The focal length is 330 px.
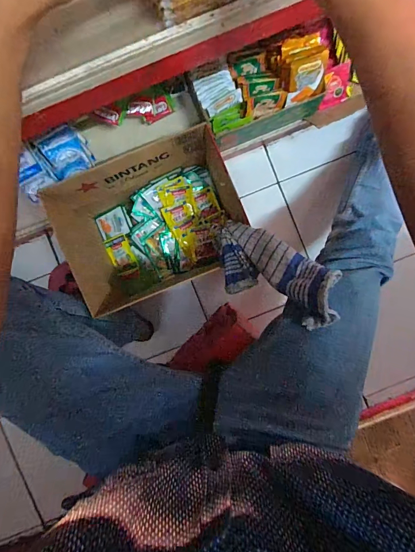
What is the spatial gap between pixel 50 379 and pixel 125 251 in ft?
1.485

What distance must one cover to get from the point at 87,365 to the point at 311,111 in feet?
2.259

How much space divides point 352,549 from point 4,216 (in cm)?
36.1

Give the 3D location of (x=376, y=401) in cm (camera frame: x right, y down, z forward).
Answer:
(42.5, 31.6, 83.7)

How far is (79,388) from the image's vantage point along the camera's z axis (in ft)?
1.418

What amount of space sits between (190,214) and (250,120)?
0.239 metres

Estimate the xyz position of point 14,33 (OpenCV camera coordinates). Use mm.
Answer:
(-135, -171, 233)

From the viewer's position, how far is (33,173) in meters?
0.698

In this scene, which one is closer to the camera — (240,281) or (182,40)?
(182,40)

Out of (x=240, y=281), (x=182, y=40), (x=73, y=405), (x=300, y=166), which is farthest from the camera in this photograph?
(x=300, y=166)

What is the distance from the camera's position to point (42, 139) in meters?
0.680

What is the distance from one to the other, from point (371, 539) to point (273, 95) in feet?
2.225

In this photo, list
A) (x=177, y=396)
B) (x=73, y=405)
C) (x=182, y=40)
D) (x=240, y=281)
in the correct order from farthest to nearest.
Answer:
1. (x=240, y=281)
2. (x=177, y=396)
3. (x=73, y=405)
4. (x=182, y=40)

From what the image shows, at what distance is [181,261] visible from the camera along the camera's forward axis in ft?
2.587

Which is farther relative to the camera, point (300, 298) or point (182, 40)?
point (300, 298)

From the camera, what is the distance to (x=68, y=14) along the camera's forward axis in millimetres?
343

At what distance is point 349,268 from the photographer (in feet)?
1.720

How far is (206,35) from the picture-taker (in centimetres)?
36.5

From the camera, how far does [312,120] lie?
75.6cm

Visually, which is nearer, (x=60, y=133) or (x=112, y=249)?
(x=60, y=133)

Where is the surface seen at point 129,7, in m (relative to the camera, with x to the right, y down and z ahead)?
(-0.085, -0.290, 0.358)

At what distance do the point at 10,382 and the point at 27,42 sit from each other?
1.109 feet

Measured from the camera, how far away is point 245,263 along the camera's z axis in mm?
545
